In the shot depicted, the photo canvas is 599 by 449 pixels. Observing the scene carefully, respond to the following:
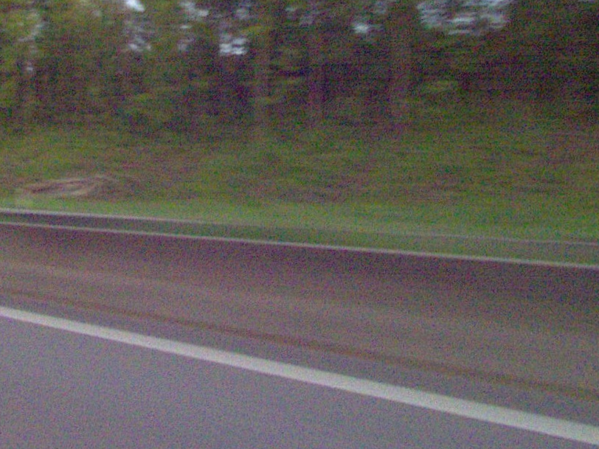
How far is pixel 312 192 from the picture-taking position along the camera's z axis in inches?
2189

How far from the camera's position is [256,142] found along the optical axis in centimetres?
6875

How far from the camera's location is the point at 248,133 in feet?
234

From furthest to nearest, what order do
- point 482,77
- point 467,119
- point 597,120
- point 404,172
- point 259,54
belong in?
point 259,54, point 482,77, point 467,119, point 597,120, point 404,172

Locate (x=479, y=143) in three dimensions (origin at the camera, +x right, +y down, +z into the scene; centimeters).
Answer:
(1319, -601, 5735)

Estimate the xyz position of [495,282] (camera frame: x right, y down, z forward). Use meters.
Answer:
(1.35, 0.38, 5.52)

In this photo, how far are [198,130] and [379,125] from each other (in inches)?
831

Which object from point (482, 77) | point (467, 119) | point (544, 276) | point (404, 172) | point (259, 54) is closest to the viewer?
point (544, 276)

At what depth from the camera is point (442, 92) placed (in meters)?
57.6

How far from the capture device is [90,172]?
7119cm

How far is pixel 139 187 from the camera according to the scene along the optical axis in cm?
6162

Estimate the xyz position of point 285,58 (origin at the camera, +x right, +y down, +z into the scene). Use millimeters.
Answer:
(-1237, -14440, 65583)

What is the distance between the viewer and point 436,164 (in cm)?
5451

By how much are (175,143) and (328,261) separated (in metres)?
70.3

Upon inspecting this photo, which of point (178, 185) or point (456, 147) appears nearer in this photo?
point (456, 147)

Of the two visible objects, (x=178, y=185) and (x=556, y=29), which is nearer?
(x=556, y=29)

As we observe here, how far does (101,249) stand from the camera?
765 cm

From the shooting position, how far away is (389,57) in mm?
66498

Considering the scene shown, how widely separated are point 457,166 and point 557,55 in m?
21.5

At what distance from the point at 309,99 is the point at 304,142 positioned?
37.6 ft

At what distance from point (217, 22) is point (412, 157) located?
85.5 ft

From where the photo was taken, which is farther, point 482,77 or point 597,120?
point 482,77

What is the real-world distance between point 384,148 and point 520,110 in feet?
37.0
